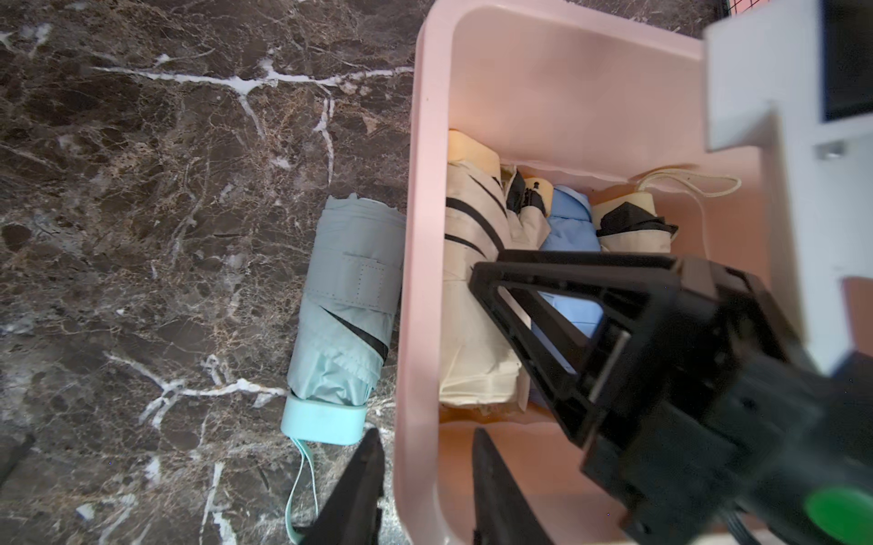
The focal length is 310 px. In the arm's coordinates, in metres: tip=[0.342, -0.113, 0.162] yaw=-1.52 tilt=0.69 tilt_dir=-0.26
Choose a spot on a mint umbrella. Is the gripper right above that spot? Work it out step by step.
Mint umbrella: at (346, 302)
Going straight down, the gripper lands at: (426, 443)
Gap right in the image ≈ -0.026 m
Gap up in the image ≈ 0.050 m
Image right, in the arm's axes = (cos(yaw), sin(yaw)) = (cos(-1.52), sin(-1.52)) = (0.051, -0.999)
Image up, in the arm's axes = (-sin(yaw), cos(yaw)) = (0.999, 0.051)
Move = gap right × image right + gap up × image up = -0.026 × (0.051, -0.999) + 0.050 × (0.999, 0.051) = (0.049, 0.029) m
Target = tip + move = (0.342, -0.113) + (0.049, 0.029) = (0.391, -0.084) m
Length of the move = √(0.049² + 0.029²) = 0.057 m
Lined up (within 0.02 m)? 0.057 ≥ 0.02, so no
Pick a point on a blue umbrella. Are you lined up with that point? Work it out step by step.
Blue umbrella: at (568, 227)
Going straight down, the gripper lands at: (426, 443)
Gap right in the image ≈ 0.139 m
Gap up in the image ≈ 0.107 m
Image right, in the arm's axes = (cos(yaw), sin(yaw)) = (cos(-1.52), sin(-1.52)) = (0.051, -0.999)
Image up, in the arm's axes = (-sin(yaw), cos(yaw)) = (0.999, 0.051)
Move = gap right × image right + gap up × image up = 0.139 × (0.051, -0.999) + 0.107 × (0.999, 0.051) = (0.114, -0.133) m
Target = tip + move = (0.342, -0.113) + (0.114, -0.133) = (0.456, -0.246) m
Length of the move = √(0.114² + (-0.133)²) = 0.175 m
Lined up (within 0.02 m)? 0.175 ≥ 0.02, so no
